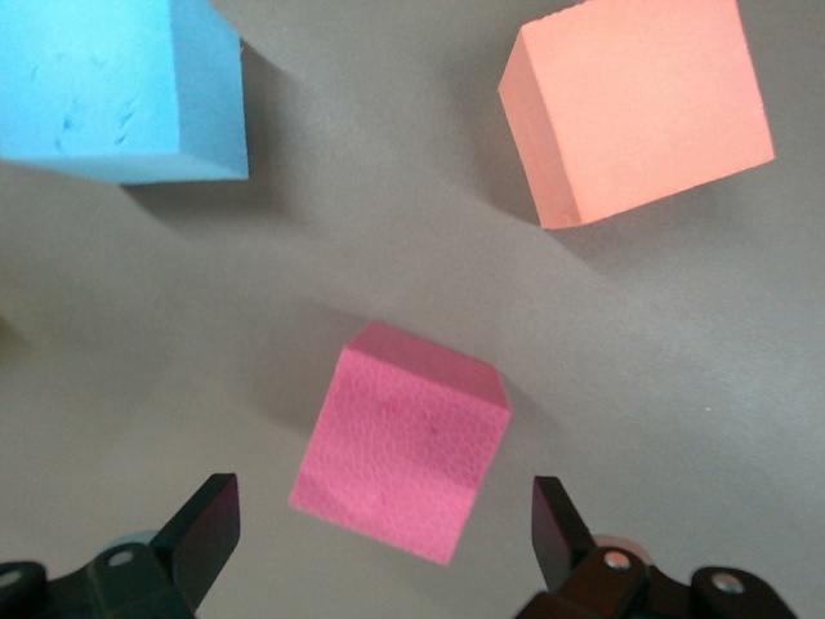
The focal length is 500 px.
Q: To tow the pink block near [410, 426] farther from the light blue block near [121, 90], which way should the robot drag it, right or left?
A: right
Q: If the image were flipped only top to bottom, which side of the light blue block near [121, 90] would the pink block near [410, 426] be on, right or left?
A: right
